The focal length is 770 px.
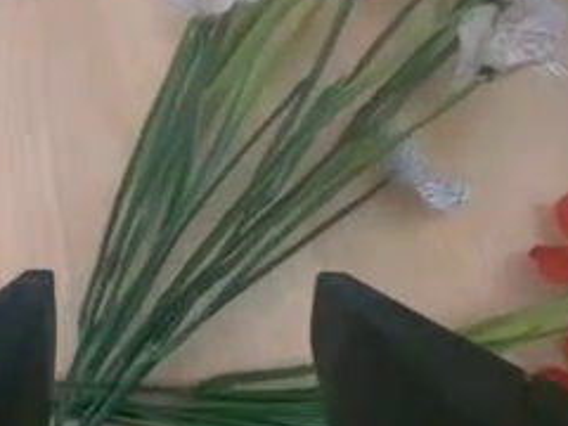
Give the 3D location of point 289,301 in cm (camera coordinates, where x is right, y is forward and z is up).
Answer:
(0.1, 23.0, -2.5)

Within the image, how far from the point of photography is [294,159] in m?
0.230

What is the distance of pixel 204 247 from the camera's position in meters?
0.222

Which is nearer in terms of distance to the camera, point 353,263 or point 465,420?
point 465,420

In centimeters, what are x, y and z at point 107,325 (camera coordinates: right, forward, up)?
(-5.0, 21.7, -3.2)

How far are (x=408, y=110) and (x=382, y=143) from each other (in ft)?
0.050

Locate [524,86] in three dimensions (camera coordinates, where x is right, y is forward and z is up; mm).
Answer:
(69, 248, 38)

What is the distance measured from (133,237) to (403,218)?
0.079 m

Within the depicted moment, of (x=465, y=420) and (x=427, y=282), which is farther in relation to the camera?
(x=427, y=282)

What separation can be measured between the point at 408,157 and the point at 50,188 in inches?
4.17

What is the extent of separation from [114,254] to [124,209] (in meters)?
0.014

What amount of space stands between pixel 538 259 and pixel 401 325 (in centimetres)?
15.7

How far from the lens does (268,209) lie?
8.92 inches

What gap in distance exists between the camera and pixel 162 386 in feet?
0.727

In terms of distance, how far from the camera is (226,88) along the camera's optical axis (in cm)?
21.9

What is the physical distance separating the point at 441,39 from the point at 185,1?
75 mm

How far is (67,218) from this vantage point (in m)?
0.224

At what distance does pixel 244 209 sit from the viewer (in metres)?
0.220

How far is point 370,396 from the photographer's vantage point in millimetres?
91

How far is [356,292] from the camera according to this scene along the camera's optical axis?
0.327 ft
